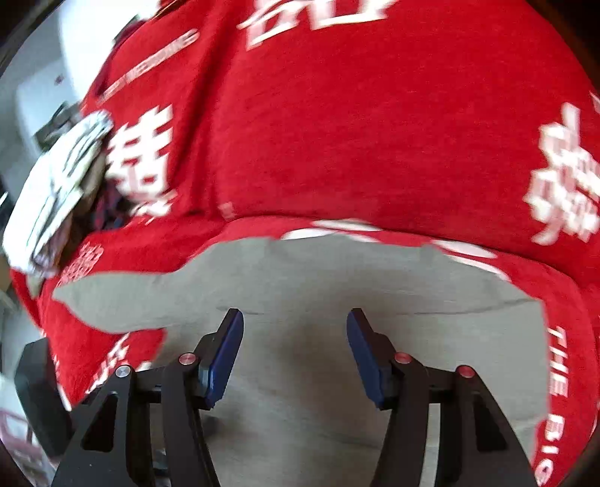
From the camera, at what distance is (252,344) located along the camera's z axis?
0.217 metres

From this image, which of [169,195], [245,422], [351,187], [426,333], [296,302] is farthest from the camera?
[169,195]

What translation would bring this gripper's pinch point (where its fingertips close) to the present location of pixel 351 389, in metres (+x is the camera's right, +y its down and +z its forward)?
(0.048, 0.078, 0.040)

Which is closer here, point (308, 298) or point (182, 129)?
point (308, 298)

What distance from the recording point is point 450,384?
62 millimetres

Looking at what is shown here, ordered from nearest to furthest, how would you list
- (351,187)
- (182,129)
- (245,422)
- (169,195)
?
(245,422)
(351,187)
(182,129)
(169,195)

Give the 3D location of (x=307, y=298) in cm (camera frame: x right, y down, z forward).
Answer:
(1.4, 4.7, 25.1)

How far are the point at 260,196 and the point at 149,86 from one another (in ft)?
1.385

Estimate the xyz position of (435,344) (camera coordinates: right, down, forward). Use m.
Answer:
(0.135, 0.085, 0.180)

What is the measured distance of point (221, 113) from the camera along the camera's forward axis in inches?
12.64

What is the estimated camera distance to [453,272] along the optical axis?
0.233 m

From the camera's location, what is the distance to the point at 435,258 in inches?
9.99

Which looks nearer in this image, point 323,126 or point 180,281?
point 323,126

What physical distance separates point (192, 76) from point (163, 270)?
14.01 inches

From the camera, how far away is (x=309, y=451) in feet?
0.438

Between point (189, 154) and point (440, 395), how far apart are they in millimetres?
483

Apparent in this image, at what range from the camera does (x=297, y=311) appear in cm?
24.0

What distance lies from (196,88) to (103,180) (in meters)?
0.464

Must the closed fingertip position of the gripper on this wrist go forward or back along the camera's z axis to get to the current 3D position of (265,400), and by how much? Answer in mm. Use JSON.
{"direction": "forward", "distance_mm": 43}

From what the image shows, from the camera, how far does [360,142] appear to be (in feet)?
0.792

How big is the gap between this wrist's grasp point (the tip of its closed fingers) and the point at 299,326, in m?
0.104

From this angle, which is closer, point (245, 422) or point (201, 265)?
point (245, 422)

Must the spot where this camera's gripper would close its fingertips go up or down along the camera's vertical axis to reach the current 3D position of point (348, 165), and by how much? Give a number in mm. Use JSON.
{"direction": "up", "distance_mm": 148}

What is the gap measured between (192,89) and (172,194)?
0.245 m

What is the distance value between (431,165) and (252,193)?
274 mm

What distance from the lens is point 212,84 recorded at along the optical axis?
296 mm

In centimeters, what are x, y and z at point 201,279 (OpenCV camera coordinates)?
(-12.5, 3.2, 29.5)
